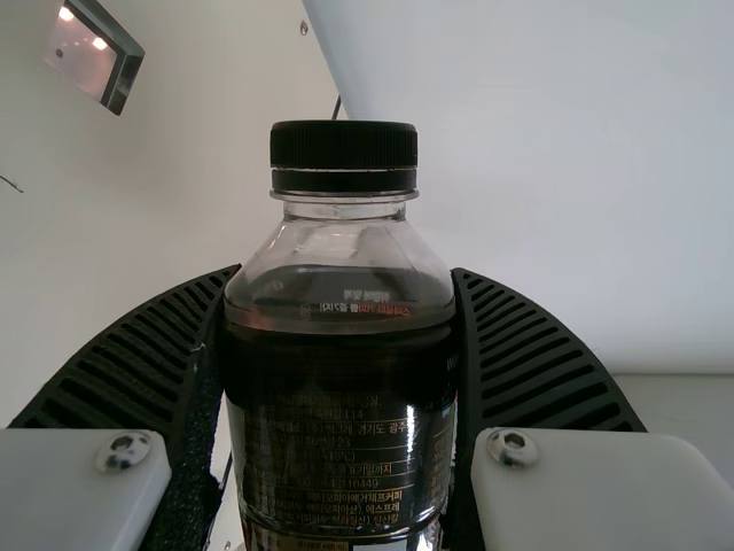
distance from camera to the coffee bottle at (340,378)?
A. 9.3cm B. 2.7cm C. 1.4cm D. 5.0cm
A.
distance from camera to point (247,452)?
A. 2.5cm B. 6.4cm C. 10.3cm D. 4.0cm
C.
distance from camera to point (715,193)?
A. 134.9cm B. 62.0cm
B.
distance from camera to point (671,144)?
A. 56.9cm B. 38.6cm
A.
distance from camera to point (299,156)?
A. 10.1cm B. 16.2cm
A.
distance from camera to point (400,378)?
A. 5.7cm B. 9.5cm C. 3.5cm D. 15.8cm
B.
